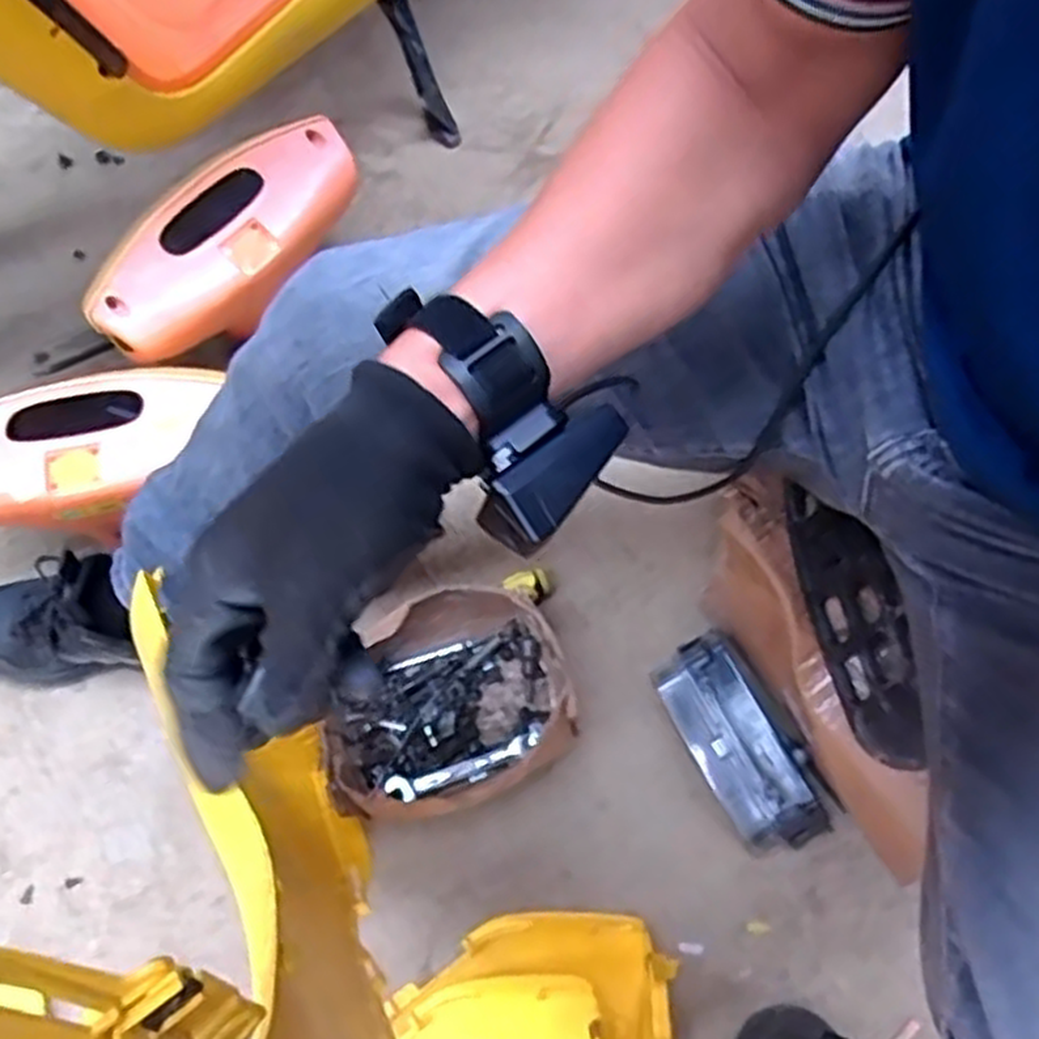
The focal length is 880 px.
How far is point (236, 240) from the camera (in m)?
0.825
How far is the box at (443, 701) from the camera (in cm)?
76.1
